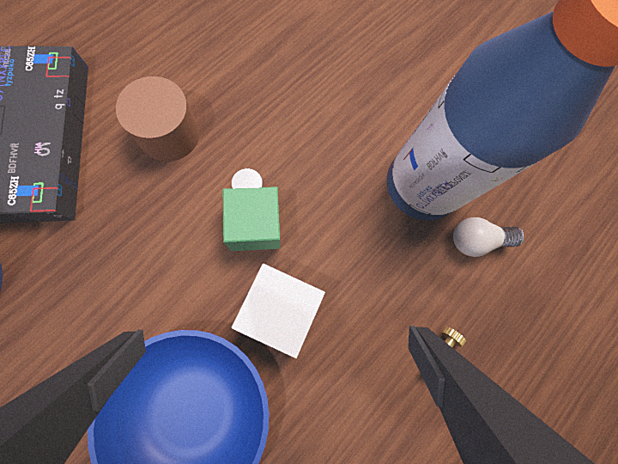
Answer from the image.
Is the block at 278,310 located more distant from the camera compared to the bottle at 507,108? Yes.
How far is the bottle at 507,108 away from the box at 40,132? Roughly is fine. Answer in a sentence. The actual distance between the bottle at 507,108 and the box at 40,132 is close to 261 millimeters.
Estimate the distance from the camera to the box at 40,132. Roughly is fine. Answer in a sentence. The distance from the camera to the box at 40,132 comes out to 221 millimeters.
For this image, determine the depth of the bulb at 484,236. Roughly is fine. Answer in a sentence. The distance from the camera to the bulb at 484,236 is 222 millimeters.
